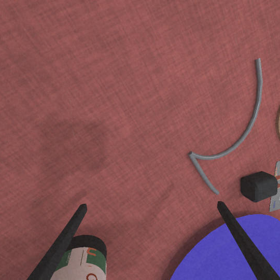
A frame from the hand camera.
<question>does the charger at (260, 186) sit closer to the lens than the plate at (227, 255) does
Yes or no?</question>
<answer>yes</answer>
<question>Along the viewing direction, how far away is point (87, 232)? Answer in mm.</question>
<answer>161 millimeters</answer>
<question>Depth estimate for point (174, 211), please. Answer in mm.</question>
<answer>178 millimeters</answer>
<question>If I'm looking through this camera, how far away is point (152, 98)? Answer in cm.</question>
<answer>14.7 centimeters</answer>
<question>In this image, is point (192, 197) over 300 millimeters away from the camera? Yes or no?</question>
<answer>no</answer>
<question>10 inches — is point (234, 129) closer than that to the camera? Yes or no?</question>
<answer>yes</answer>
